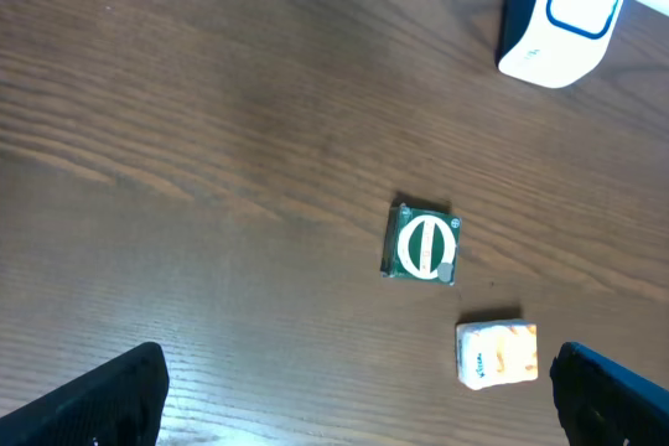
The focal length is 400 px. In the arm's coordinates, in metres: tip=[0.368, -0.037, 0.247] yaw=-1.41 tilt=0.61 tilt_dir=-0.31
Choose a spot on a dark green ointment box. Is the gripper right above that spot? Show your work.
Dark green ointment box: at (423, 231)
Where the gripper would land: (260, 286)
Error right in the image ≈ 0.138 m
Error up in the image ≈ 0.050 m
Image right, in the arm's axes = (cos(yaw), sin(yaw)) = (cos(-1.41), sin(-1.41)) = (0.160, -0.987)
Image up, in the arm's axes = (-sin(yaw), cos(yaw)) = (0.987, 0.160)
Move = error right × image right + error up × image up = 0.138 × (0.160, -0.987) + 0.050 × (0.987, 0.160) = (0.071, -0.128) m
New position = tip + move = (0.368, -0.037) + (0.071, -0.128) = (0.439, -0.165) m
Distance to move = √(0.071² + (-0.128)²) = 0.146 m
Lined up (within 0.02 m)? 0.146 ≥ 0.02, so no
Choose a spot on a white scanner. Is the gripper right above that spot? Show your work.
White scanner: at (555, 30)
Where the gripper would land: (260, 286)
Error right in the image ≈ 0.246 m
Error up in the image ≈ 0.233 m
Image right, in the arm's axes = (cos(yaw), sin(yaw)) = (cos(-1.41), sin(-1.41)) = (0.160, -0.987)
Image up, in the arm's axes = (-sin(yaw), cos(yaw)) = (0.987, 0.160)
Move = error right × image right + error up × image up = 0.246 × (0.160, -0.987) + 0.233 × (0.987, 0.160) = (0.269, -0.206) m
New position = tip + move = (0.368, -0.037) + (0.269, -0.206) = (0.637, -0.243) m
Distance to move = √(0.269² + (-0.206)²) = 0.339 m
Lined up (within 0.02 m)? 0.339 ≥ 0.02, so no
